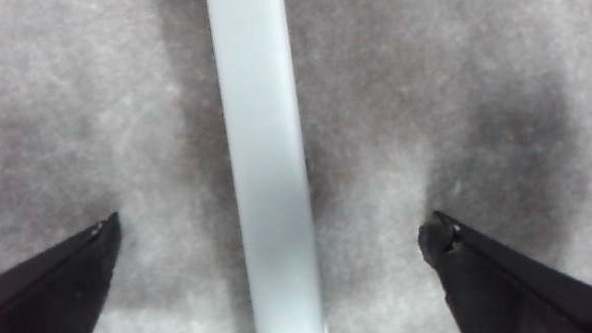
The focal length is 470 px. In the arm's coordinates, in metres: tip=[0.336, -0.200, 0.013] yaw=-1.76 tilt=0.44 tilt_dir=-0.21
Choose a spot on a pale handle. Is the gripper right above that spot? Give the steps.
Pale handle: at (256, 145)
Spot straight below the gripper: (275, 229)
Gap right in the image: about -0.005 m
Gap up in the image: about 0.024 m
Image right, in the arm's axes = (cos(yaw), sin(yaw)) = (cos(-1.76), sin(-1.76)) = (-0.188, -0.982)
Image up, in the arm's axes = (-sin(yaw), cos(yaw)) = (0.982, -0.188)
Move = gap right * image right + gap up * image up = -0.005 * (-0.188, -0.982) + 0.024 * (0.982, -0.188) = (0.025, 0.000) m
Target = tip + move = (0.336, -0.200) + (0.025, 0.000) = (0.361, -0.200) m
Length of the move = sqrt(0.025^2 + 0.000^2) = 0.025 m
Lined up (within 0.02 m)? 0.025 >= 0.02, so no
